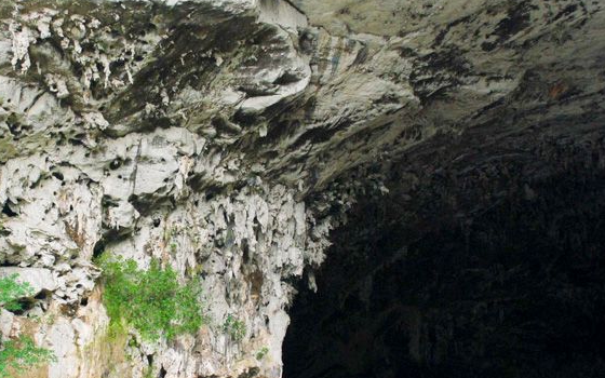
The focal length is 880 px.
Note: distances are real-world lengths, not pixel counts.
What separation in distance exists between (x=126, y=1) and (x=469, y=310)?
24.4 m

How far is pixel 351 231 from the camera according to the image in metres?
34.1

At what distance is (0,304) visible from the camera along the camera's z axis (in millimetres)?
21231

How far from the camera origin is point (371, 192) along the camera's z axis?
1236 inches

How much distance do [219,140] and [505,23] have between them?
332 inches

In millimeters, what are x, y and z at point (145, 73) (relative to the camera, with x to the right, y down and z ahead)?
(-4161, -3054, 23179)

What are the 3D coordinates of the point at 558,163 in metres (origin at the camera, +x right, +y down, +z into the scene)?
(8.96, -0.84, 33.21)

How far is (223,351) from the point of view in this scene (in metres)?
25.7

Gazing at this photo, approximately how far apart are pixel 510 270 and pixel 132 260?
65.6 feet

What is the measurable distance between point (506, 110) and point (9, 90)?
1561 centimetres

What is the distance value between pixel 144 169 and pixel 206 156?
211cm

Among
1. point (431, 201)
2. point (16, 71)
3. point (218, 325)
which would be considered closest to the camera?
point (16, 71)

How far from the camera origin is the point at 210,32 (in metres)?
23.0

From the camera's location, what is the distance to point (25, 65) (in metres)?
21.8

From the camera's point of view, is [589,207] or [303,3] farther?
[589,207]

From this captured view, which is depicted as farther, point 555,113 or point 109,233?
point 555,113

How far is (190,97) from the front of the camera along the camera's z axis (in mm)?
24444

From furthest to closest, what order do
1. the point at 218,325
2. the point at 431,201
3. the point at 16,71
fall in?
the point at 431,201, the point at 218,325, the point at 16,71

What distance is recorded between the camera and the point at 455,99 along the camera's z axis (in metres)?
28.2

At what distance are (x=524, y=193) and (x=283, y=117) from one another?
41.0ft

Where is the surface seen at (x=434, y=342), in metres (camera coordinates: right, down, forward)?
(5.86, 6.93, 40.31)

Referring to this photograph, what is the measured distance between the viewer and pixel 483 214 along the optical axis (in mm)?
35885
